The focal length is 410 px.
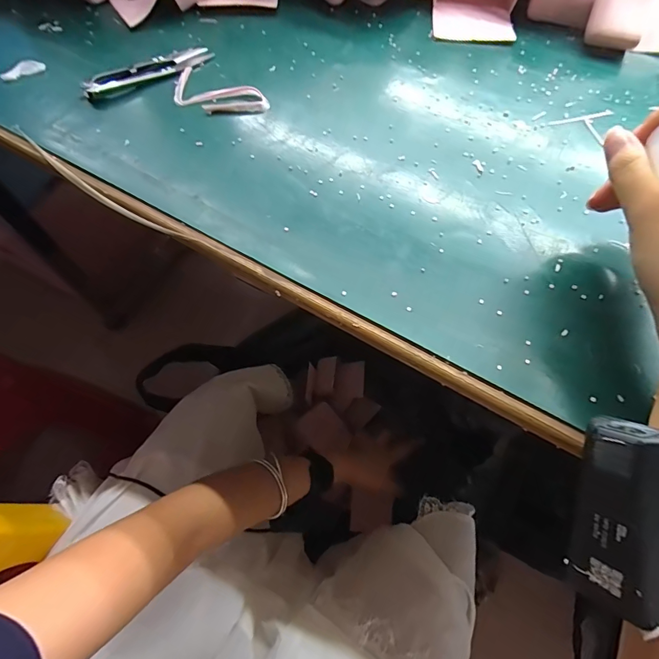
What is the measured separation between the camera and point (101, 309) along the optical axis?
1106 millimetres

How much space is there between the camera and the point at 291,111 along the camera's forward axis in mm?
306

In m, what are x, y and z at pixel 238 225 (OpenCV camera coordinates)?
(-0.058, -0.066, 0.259)

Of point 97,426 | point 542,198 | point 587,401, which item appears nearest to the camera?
point 587,401

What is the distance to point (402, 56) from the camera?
1.113 feet

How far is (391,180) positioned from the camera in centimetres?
27.8

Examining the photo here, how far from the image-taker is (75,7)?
0.34 m

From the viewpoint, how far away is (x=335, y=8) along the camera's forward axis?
1.204 feet

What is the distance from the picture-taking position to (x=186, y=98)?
12.11 inches

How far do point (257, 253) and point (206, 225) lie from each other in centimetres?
4.0

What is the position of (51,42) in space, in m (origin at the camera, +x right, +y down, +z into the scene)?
(-0.233, -0.240, 0.340)

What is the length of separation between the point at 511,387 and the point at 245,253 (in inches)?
6.65

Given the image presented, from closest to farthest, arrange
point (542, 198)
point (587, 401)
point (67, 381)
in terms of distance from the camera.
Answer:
point (587, 401) < point (542, 198) < point (67, 381)

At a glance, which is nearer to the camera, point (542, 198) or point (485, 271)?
point (485, 271)

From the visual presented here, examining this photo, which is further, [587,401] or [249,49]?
[249,49]

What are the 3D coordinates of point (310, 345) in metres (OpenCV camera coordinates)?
(-0.034, 0.029, 0.749)

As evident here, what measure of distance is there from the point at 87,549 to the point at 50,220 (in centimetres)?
81.8

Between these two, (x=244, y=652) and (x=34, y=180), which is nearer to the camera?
(x=244, y=652)

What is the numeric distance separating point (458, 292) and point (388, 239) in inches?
2.17

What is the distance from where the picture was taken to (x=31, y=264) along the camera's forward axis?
3.104 ft

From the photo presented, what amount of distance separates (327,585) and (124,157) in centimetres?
43.7

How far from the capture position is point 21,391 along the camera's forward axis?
0.64 meters

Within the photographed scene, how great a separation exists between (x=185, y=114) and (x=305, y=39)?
13.1 centimetres
